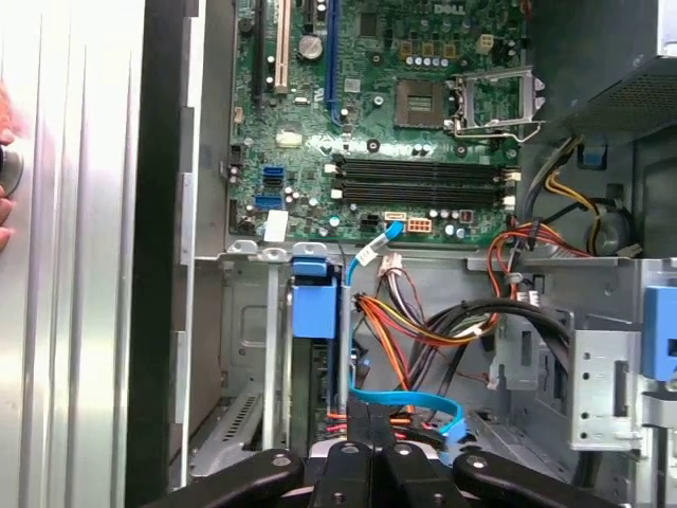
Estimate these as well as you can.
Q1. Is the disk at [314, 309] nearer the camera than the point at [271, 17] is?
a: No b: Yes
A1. b

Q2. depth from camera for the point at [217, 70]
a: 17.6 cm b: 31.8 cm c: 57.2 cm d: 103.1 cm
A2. b

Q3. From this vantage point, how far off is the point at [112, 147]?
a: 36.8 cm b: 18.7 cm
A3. a

